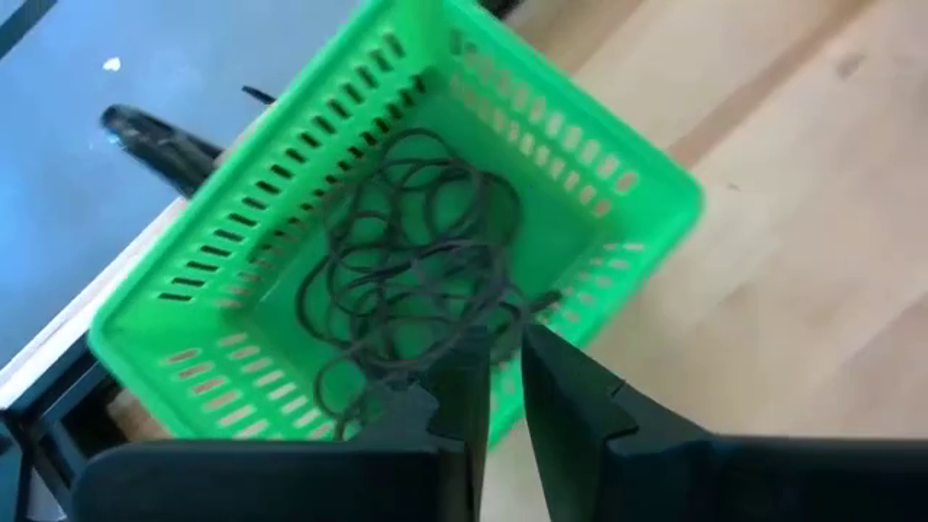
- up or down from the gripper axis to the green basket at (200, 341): down
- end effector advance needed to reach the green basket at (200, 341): 5.1 cm
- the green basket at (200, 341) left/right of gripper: left
